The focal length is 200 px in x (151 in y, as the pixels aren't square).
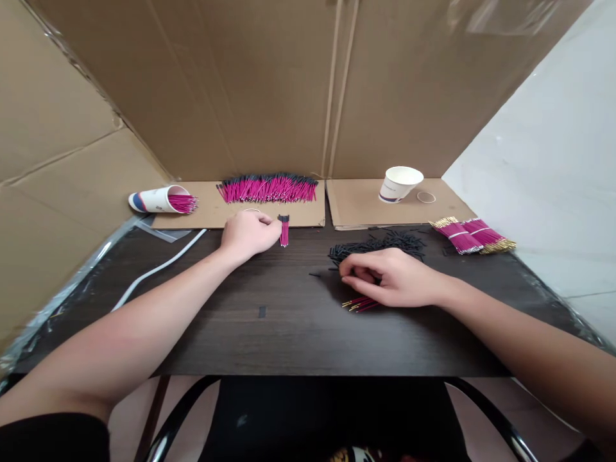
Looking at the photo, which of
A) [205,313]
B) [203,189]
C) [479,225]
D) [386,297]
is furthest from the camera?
[203,189]

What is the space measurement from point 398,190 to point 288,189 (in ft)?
0.785

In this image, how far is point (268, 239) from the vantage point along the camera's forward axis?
0.340 metres

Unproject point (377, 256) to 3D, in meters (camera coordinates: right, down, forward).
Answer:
(0.092, 0.045, 0.268)

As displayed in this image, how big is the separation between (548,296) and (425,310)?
0.753 ft

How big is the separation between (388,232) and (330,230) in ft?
0.402

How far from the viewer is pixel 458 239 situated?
0.387 meters

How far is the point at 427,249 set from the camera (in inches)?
15.63

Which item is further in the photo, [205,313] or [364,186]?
[364,186]

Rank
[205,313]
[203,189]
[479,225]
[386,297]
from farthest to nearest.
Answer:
[203,189]
[479,225]
[205,313]
[386,297]

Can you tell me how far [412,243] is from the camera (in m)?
0.397

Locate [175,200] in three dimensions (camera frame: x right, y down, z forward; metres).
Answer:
(-0.284, -0.084, 0.437)

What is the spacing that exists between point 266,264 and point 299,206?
0.185 m

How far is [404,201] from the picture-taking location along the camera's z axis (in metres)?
0.485

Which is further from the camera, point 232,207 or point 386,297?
point 232,207

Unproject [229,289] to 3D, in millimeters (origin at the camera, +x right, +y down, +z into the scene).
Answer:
(-128, 126, 333)

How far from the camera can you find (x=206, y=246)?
15.86 inches

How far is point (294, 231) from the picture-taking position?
42.9 cm

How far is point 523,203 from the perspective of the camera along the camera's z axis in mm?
367

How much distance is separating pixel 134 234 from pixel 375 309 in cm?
50.2

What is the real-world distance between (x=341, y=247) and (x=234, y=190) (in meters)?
0.303

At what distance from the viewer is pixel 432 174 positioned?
535mm

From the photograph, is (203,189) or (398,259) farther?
(203,189)
